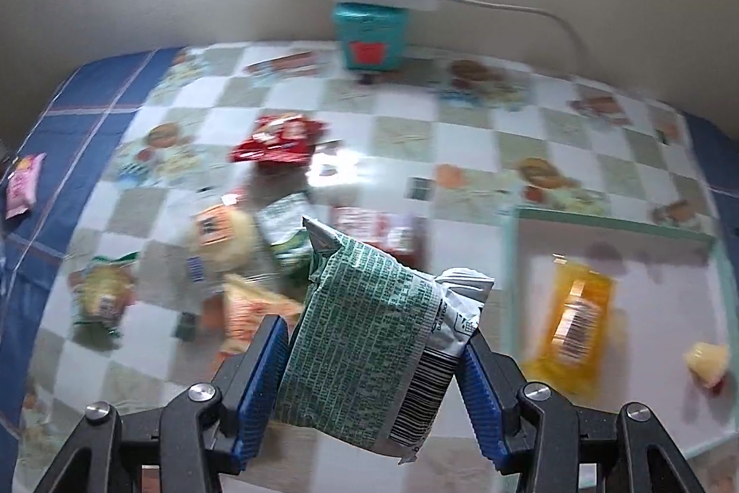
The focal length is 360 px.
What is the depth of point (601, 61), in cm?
40.3
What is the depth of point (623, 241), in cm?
29.8
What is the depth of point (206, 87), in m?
0.418
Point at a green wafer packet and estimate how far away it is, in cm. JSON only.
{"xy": [381, 336], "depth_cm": 9.7}
